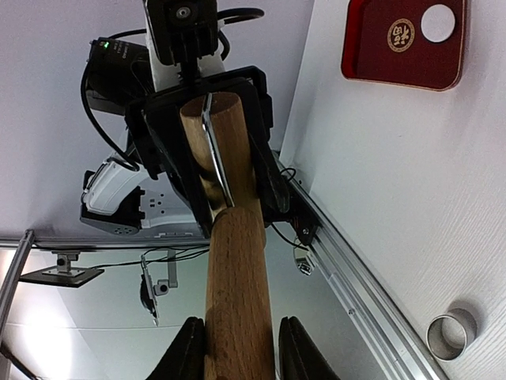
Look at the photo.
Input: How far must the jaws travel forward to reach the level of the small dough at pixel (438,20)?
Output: The axial distance from the jaws to the small dough at pixel (438,20) is 0.26 meters.
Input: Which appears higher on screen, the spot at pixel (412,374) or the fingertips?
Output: In the 2D image, the fingertips appear higher than the spot at pixel (412,374).
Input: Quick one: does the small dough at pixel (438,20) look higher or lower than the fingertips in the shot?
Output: In the shot, the small dough at pixel (438,20) appears higher than the fingertips.
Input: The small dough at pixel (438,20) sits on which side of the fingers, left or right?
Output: Relative to the gripper, the small dough at pixel (438,20) is on the right.
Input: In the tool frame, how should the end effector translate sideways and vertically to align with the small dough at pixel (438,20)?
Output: The alignment correction needed for the small dough at pixel (438,20) in the gripper's frame is 0.25 meters right and 0.18 meters up.
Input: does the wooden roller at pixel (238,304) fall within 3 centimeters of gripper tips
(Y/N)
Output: Y.
